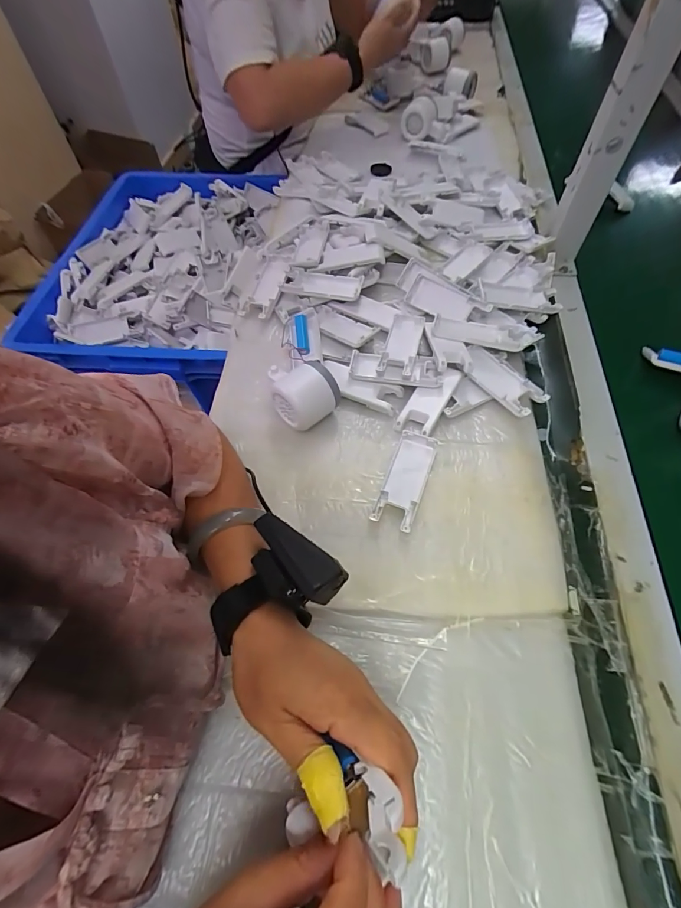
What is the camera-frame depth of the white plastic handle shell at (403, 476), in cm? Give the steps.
Opposite edges: (433, 441), (400, 530)
True size parallel to the image plane ≈ 9.3 cm
Size in the image = √((433 − 400)² + (530 − 441)²) = 95 px
Focal length ≈ 400 px
Depth = focal length × true size ÷ size in the image = 400 × 9.3 ÷ 95 = 39.2 cm
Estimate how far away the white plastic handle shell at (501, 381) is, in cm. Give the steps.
Opposite edges: (470, 345), (542, 402)
True size parallel to the image plane ≈ 10.3 cm
Size in the image = √((542 − 470)² + (402 − 345)²) = 92 px
Depth = focal length × true size ÷ size in the image = 400 × 10.3 ÷ 92 = 44.8 cm
